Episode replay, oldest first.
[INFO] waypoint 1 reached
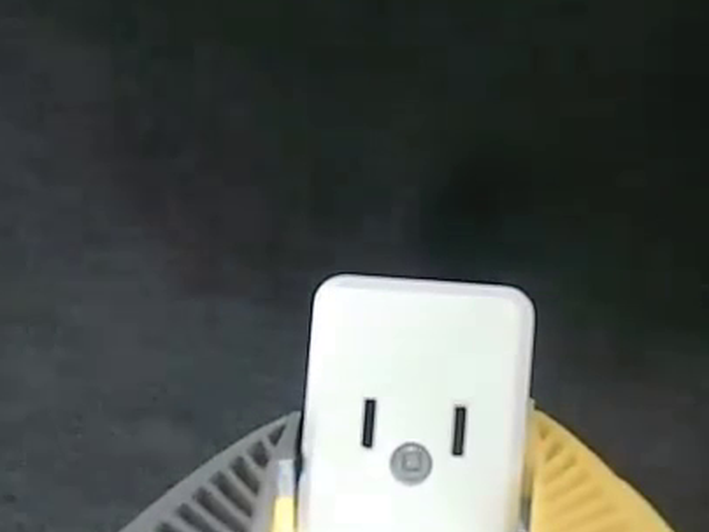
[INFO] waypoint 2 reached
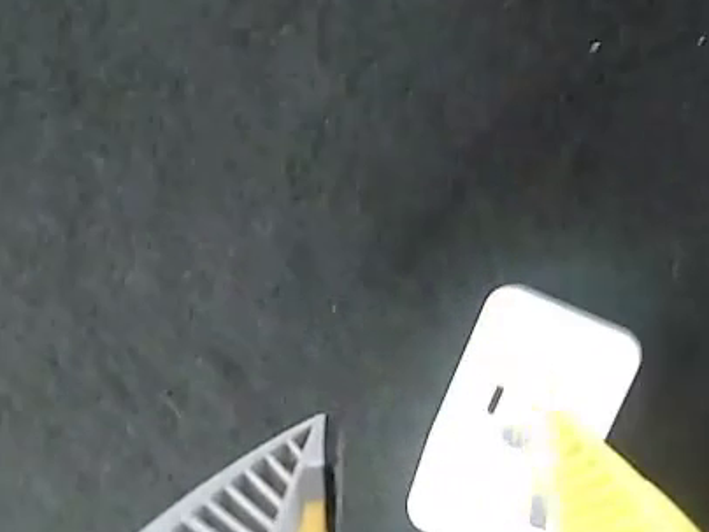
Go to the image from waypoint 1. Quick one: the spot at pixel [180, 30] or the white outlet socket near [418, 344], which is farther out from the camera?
The spot at pixel [180, 30].
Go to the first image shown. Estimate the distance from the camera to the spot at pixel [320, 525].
Approx. 117 mm.
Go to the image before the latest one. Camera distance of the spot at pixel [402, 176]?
Approx. 144 mm.
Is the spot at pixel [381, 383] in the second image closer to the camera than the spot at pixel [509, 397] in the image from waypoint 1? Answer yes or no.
No.
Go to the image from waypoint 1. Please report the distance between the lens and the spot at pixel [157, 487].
Approx. 175 mm.
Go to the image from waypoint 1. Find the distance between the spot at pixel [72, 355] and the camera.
Approx. 166 mm.
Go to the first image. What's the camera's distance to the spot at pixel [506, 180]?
Approx. 142 mm.
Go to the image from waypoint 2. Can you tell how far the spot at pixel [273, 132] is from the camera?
Approx. 190 mm.
